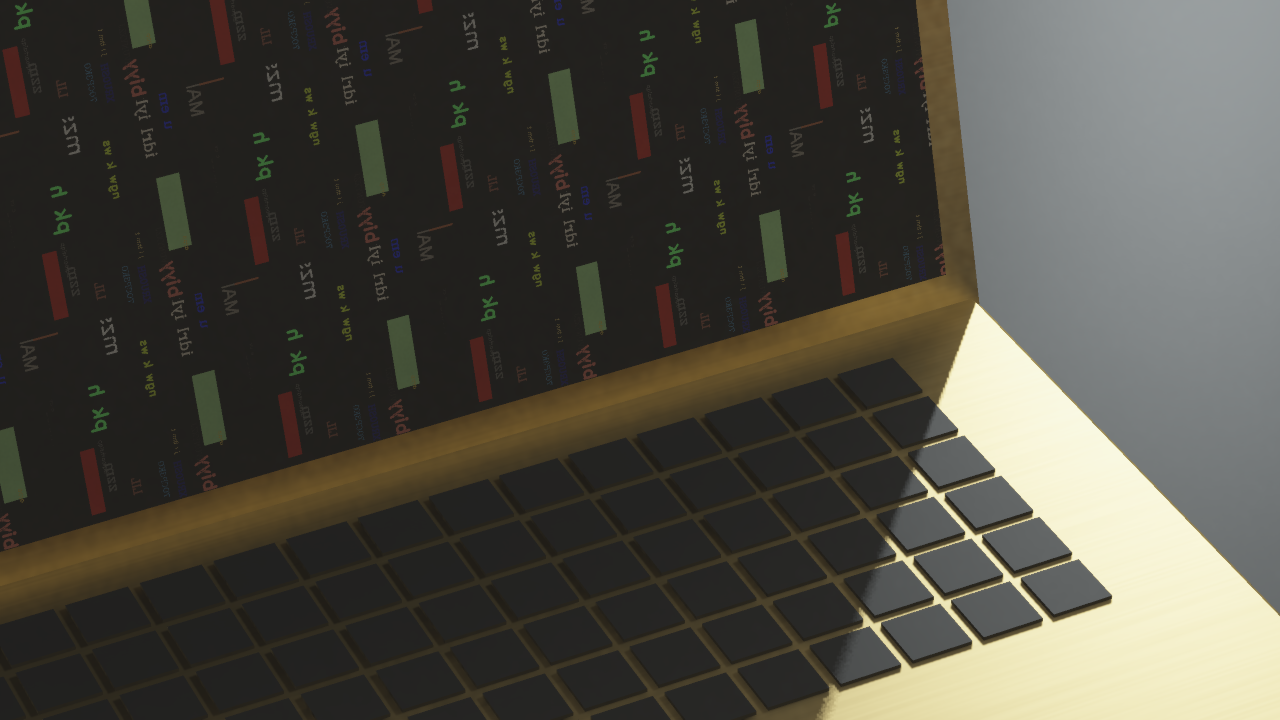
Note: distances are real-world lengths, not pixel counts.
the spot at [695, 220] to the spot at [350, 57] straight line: 106 millimeters
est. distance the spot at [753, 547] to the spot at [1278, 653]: 130 millimeters
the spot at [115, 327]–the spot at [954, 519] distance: 209 millimeters
